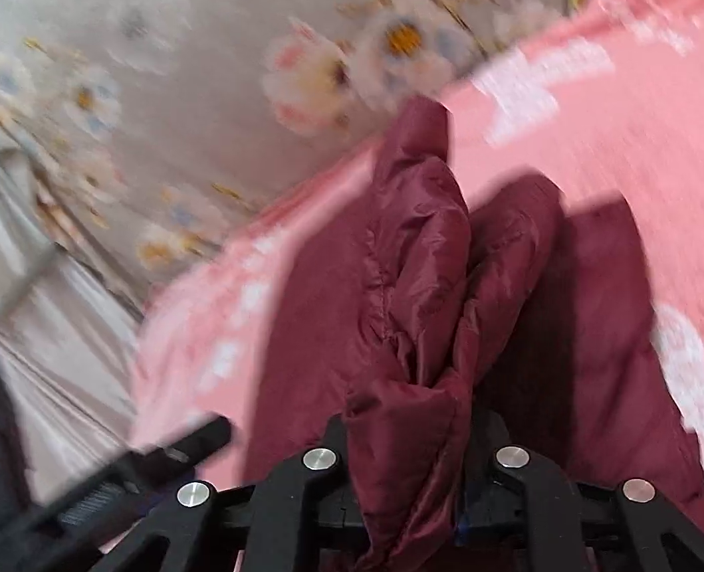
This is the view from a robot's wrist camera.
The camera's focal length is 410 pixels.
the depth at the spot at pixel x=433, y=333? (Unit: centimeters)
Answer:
Looks like 10.1 centimeters.
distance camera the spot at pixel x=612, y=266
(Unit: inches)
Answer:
It's roughly 7.3 inches from the lens.
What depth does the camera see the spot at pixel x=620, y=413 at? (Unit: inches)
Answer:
It's roughly 5.6 inches from the lens.
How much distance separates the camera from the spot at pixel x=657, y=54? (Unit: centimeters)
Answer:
Estimated at 32.9 centimeters.
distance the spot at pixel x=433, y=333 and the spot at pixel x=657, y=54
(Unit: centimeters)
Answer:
Close to 49.7 centimeters.
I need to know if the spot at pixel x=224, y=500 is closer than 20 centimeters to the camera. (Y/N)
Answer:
Y
